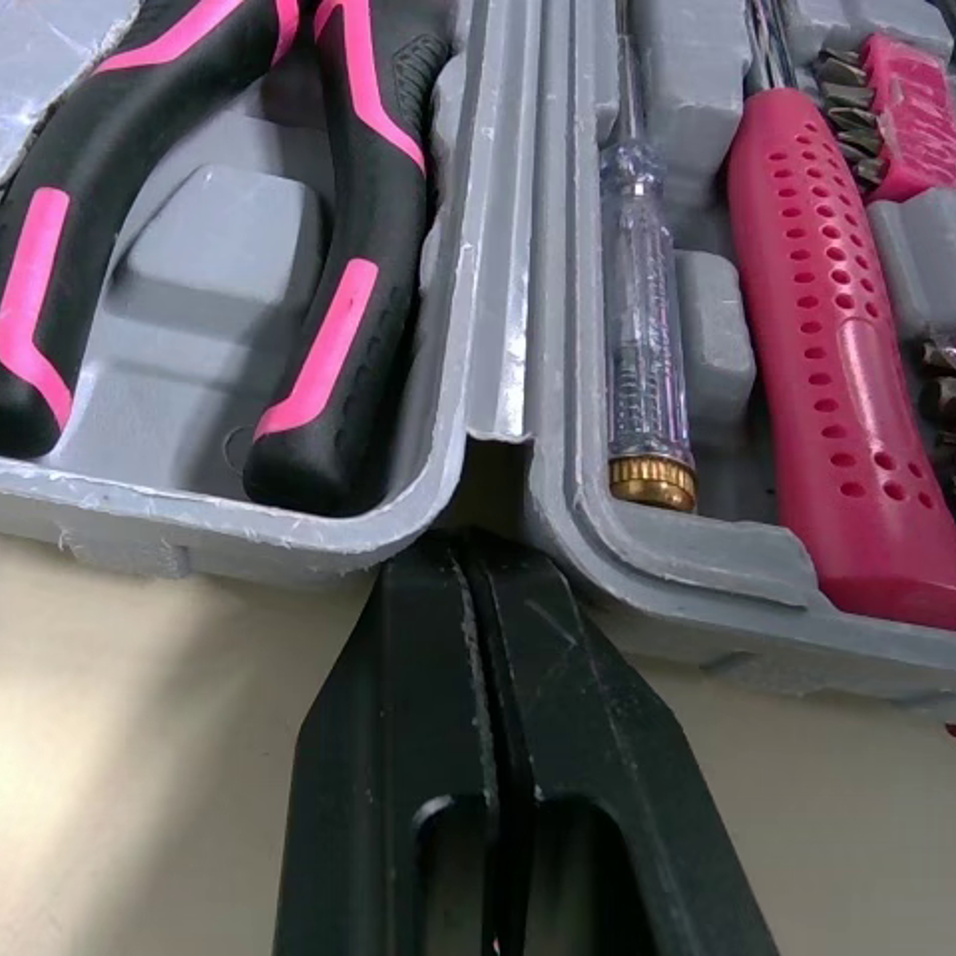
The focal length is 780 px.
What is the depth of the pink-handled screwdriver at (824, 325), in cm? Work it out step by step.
Actual span ≈ 1.8 cm
Opposite edges: (757, 346), (888, 305)
Span in the image = √((888 - 757)² + (346 - 305)²) = 137 px
Depth = focal length · actual span / span in the image = 780 · 1.8 / 137 = 10.2 cm
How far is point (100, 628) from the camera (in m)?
0.097
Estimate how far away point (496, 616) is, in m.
0.069
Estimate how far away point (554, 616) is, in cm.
6.9
